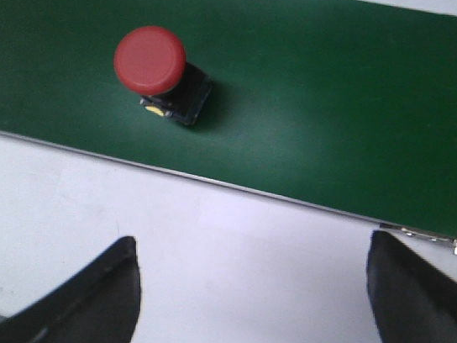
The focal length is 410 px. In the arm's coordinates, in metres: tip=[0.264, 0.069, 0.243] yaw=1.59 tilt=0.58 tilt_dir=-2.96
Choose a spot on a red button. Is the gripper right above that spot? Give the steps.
Red button: at (159, 69)
Spot straight below the gripper: (291, 250)
Error right in the image: about -0.057 m
Error up in the image: about 0.093 m
Image right, in the arm's axes = (cos(yaw), sin(yaw)) = (cos(1.59), sin(1.59)) = (-0.019, 1.000)
Image up, in the arm's axes = (-sin(yaw), cos(yaw)) = (-1.000, -0.019)
Move = error right * image right + error up * image up = -0.057 * (-0.019, 1.000) + 0.093 * (-1.000, -0.019) = (-0.092, -0.059) m
Target = tip + move = (0.264, 0.069) + (-0.092, -0.059) = (0.172, 0.010) m
Distance to move = sqrt((-0.092)^2 + (-0.059)^2) = 0.109 m
Lined up (within 0.02 m)? 0.109 >= 0.02, so no
